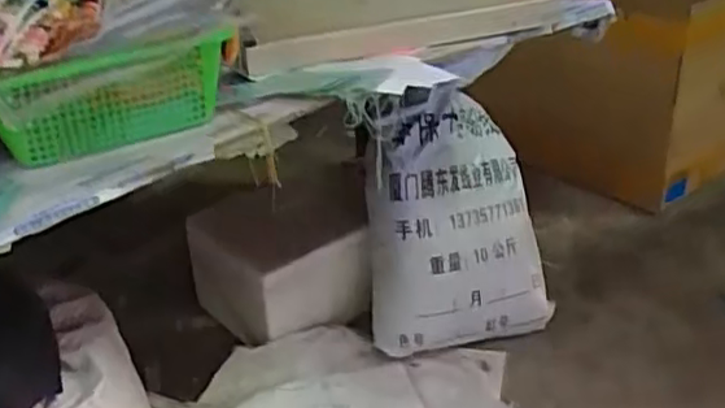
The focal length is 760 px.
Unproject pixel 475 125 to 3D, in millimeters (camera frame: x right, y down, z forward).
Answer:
(224, -156, 1505)

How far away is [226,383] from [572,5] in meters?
0.893

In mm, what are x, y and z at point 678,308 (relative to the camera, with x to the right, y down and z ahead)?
(641, 211, 1538)

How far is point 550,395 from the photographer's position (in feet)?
4.750

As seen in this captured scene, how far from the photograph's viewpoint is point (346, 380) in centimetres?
138.2

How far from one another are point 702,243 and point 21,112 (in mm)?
1465

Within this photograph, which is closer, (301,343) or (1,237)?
(1,237)

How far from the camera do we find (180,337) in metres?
1.469

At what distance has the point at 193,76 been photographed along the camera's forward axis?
868 mm

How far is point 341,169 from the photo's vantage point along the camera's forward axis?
164.8 cm

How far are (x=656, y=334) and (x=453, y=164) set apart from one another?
0.527 metres

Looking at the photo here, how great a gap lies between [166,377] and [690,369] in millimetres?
976

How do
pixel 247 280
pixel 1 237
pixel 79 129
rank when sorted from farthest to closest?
pixel 247 280 → pixel 79 129 → pixel 1 237

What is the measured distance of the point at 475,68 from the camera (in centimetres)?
126.4

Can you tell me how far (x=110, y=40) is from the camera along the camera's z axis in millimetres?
831

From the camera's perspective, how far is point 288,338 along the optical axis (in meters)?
1.451

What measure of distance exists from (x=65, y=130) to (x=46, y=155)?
3.7 centimetres

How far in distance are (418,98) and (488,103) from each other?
17.35 inches

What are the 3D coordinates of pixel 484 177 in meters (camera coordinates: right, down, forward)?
(0.233, -0.051, 1.450)

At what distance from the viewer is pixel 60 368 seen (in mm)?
958

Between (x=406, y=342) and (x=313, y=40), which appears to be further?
(x=406, y=342)

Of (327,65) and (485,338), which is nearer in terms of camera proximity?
(327,65)

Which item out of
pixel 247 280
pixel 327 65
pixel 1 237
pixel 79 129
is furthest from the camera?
pixel 247 280
